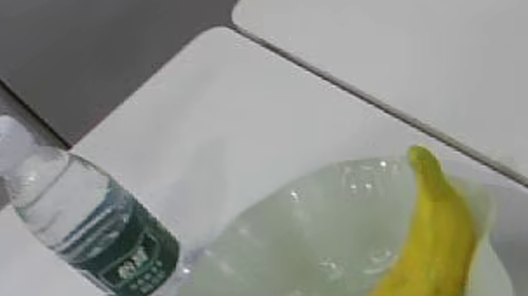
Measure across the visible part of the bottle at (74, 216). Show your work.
Actual size ≈ 5.9 cm
Edge pixels: (49, 248), (107, 176)
Size in pixels = √((107 − 49)² + (248 − 176)²) = 92 px
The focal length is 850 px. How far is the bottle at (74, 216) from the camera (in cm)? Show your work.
Distance from the camera = focal length × actual size / size in pixels = 850 × 5.9 / 92 = 54.5 cm
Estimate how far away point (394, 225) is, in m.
0.532
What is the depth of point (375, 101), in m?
0.672
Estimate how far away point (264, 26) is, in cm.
82.9
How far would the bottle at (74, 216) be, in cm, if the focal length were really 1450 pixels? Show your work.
Distance from the camera = focal length × actual size / size in pixels = 1450 × 5.9 / 92 = 93.0 cm
